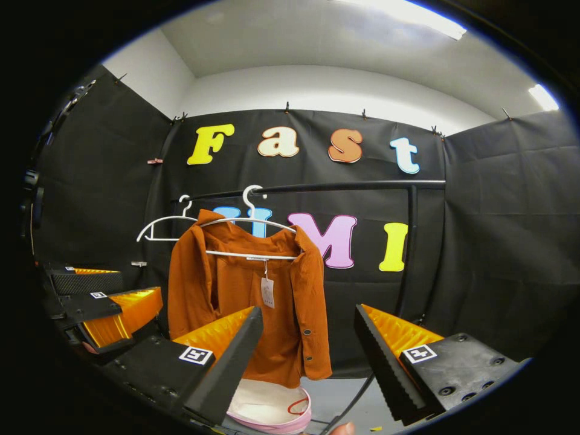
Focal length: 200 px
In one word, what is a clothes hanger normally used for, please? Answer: Hanging
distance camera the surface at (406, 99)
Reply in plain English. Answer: Relative to the camera, the surface at (406, 99) sits at a depth of 111.6 centimetres.
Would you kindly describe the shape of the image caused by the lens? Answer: Rounded fisheye view with dark corners.
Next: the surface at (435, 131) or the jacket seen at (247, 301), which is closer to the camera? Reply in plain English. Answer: Looking at the surface at (435, 131) and the jacket seen at (247, 301), what sits nearer the lens is the jacket seen at (247, 301).
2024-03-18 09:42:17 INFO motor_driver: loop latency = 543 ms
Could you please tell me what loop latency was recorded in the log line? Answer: The recorded loop latency was 543 ms.
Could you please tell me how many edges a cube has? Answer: A cube has 12 edges.
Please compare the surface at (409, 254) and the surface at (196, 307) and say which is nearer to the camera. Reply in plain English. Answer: Depth-wise, of the surface at (409, 254) and the surface at (196, 307), the nearer is the surface at (409, 254).
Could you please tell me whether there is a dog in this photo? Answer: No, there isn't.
